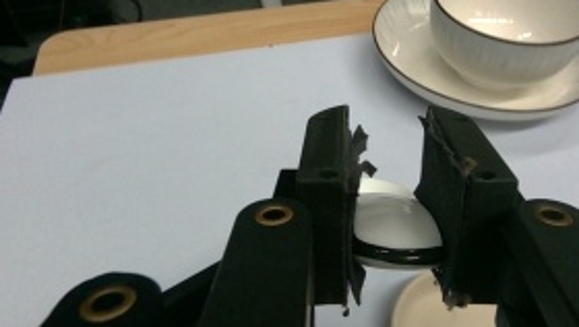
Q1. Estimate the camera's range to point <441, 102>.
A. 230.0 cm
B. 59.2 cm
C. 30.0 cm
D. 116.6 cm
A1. C.

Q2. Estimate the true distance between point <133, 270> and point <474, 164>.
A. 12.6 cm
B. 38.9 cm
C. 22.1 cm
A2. C.

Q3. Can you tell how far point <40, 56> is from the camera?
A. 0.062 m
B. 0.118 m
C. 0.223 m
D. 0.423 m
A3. D.

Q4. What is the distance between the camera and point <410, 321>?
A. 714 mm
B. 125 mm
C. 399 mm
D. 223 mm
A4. D.

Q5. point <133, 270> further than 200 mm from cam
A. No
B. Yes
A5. B.

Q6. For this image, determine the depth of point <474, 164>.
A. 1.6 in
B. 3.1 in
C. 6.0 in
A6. B.

